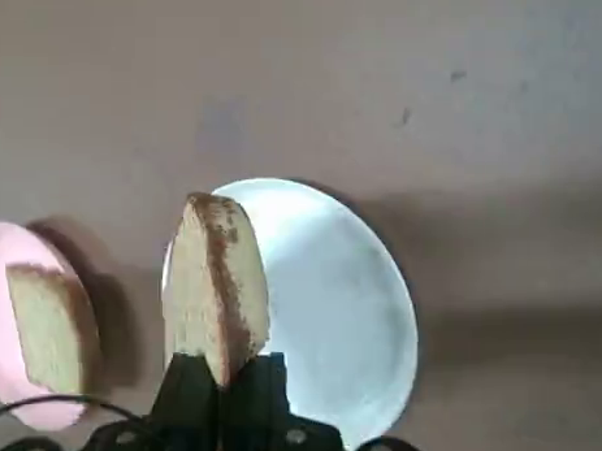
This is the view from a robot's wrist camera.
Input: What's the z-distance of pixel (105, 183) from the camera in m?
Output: Maybe 0.400 meters.
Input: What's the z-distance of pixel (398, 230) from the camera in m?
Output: Maybe 0.293 meters.
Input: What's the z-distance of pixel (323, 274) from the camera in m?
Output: Maybe 0.315 meters.
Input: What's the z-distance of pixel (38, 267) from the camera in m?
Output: Maybe 0.451 meters.
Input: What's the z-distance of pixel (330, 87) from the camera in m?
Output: Maybe 0.297 meters.
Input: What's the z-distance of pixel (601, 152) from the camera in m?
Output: Maybe 0.242 meters.
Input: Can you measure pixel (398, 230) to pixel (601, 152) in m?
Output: They're about 0.104 meters apart.
